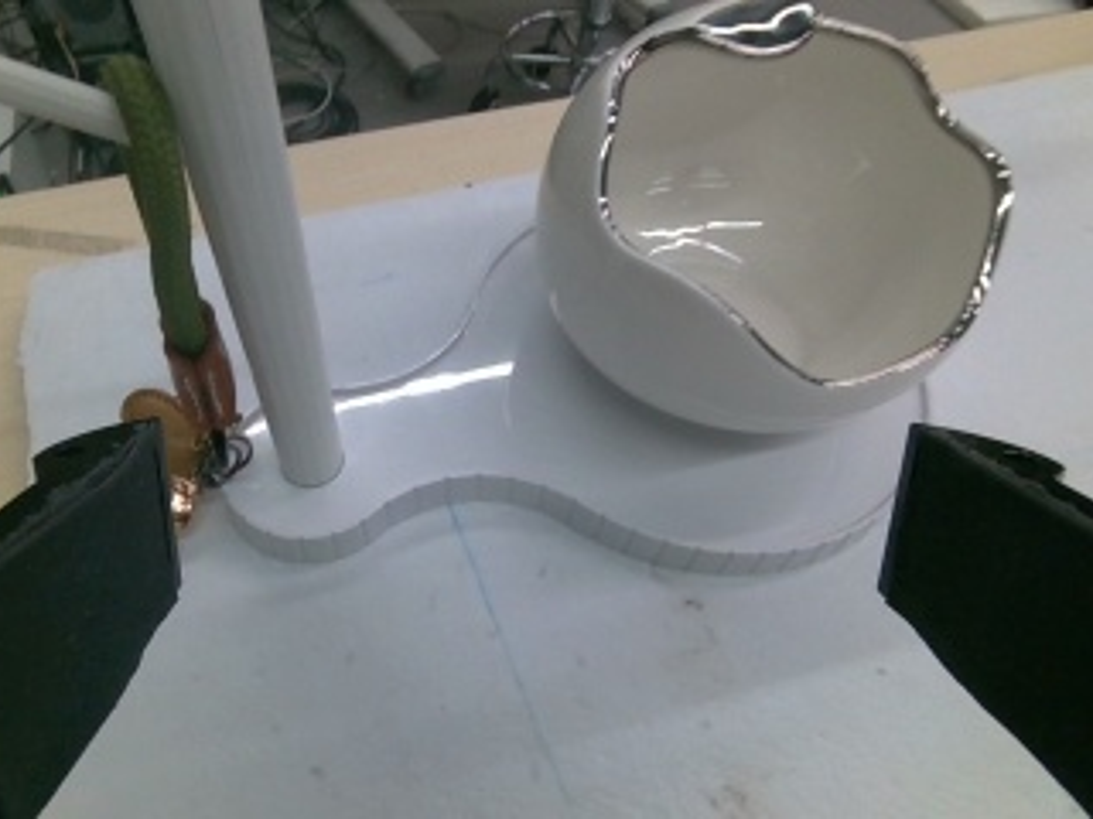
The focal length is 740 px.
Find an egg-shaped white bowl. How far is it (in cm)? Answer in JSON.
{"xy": [777, 199], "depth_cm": 26.8}
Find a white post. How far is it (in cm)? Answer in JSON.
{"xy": [274, 325], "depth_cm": 17.7}
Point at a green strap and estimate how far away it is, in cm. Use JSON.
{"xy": [131, 80], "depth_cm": 12.7}
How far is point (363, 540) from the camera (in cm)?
23.7
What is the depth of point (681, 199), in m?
0.269
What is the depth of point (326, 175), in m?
0.378
